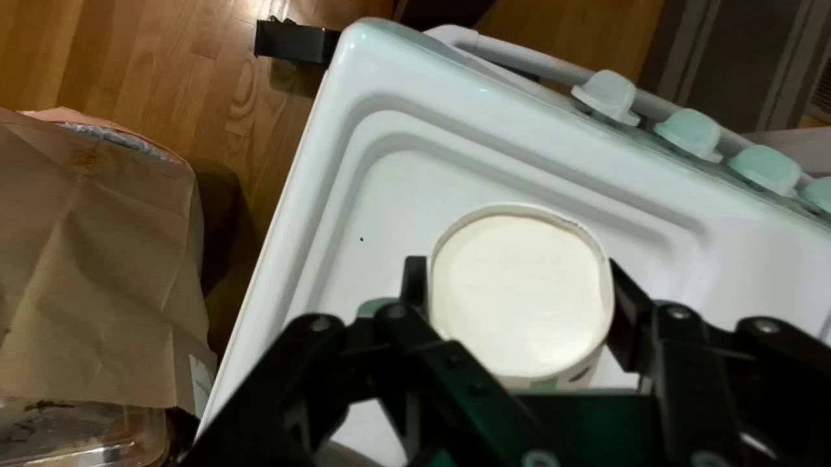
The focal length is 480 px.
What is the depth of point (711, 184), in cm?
28.8
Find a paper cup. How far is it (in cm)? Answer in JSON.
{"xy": [519, 292], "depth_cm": 15.3}
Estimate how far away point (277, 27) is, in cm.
100.0
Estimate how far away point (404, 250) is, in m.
0.282
